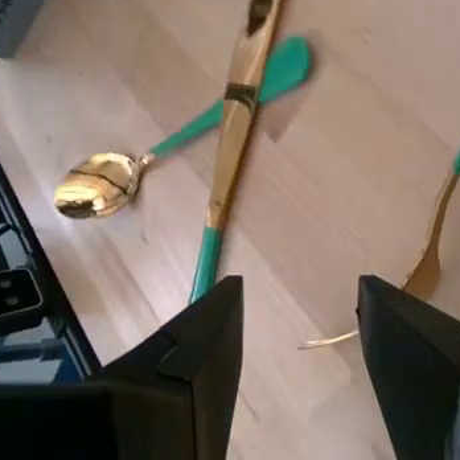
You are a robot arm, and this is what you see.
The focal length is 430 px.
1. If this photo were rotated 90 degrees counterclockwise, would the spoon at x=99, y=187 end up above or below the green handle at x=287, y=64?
below
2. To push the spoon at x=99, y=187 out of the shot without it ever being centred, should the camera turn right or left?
right
